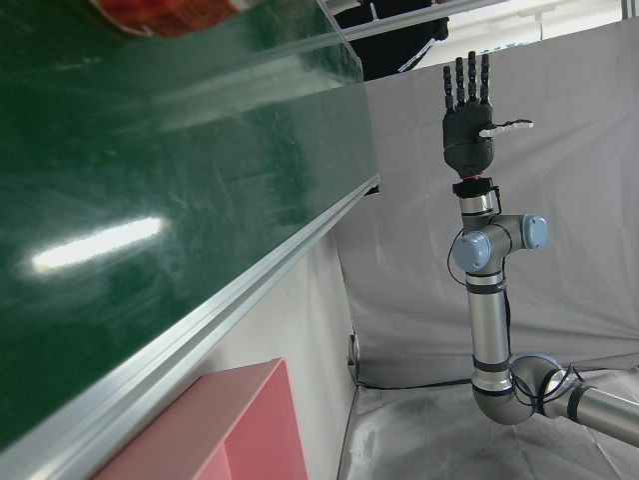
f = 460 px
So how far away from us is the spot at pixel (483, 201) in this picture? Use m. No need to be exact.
1.04 m.
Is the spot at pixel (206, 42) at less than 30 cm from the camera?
Yep.
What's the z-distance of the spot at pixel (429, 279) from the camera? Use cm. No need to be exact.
Depth: 146 cm.
